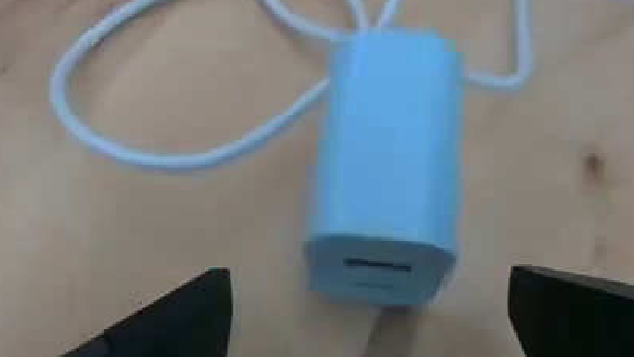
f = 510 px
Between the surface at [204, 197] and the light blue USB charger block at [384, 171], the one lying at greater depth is the surface at [204, 197].
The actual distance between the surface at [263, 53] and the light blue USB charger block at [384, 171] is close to 7.2 cm.
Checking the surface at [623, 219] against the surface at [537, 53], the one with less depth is the surface at [623, 219].
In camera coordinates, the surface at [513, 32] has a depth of 16.7 cm.
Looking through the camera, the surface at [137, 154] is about 13.3 cm away.
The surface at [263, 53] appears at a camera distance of 15.3 cm.
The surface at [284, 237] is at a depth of 12.7 cm.
